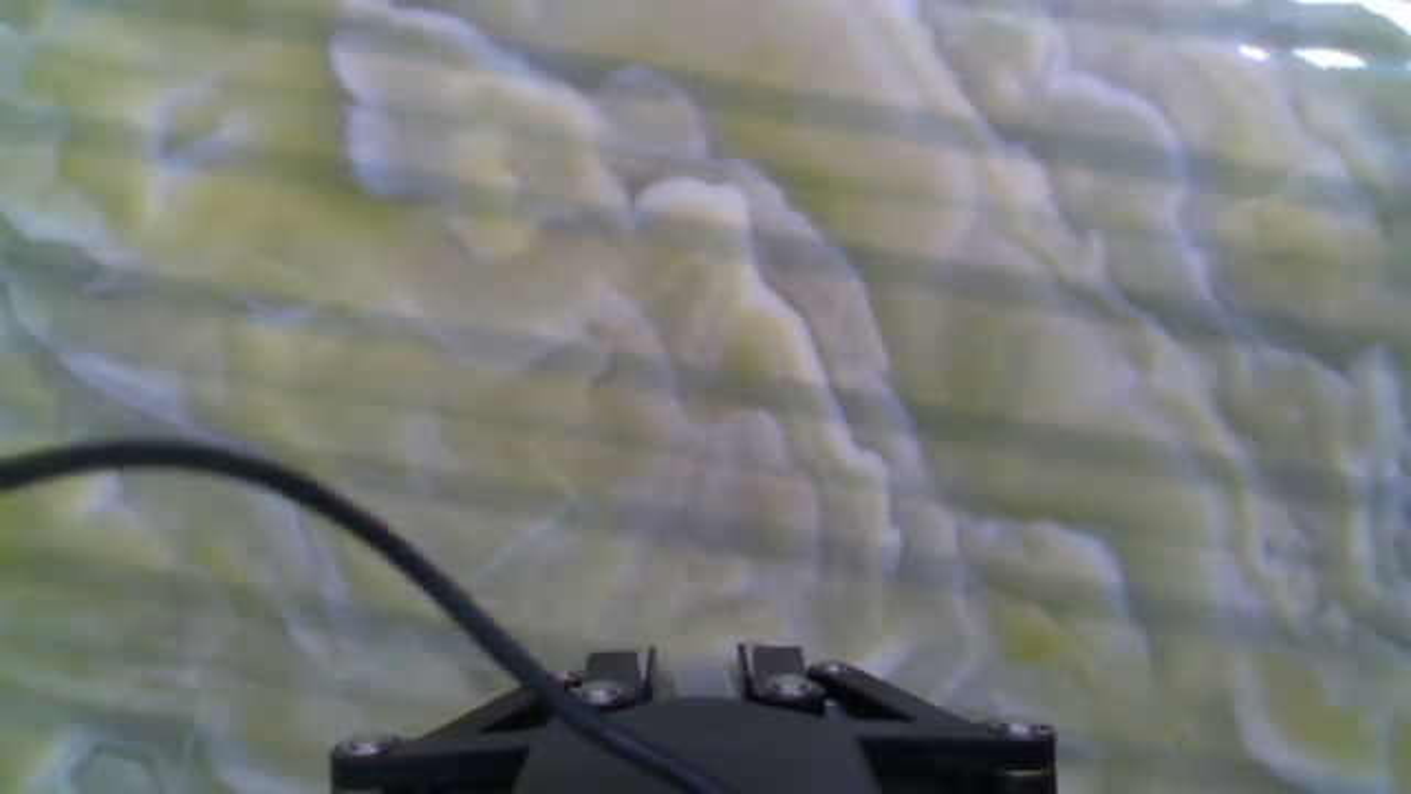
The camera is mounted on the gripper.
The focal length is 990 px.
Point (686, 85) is zero millimetres above the table.
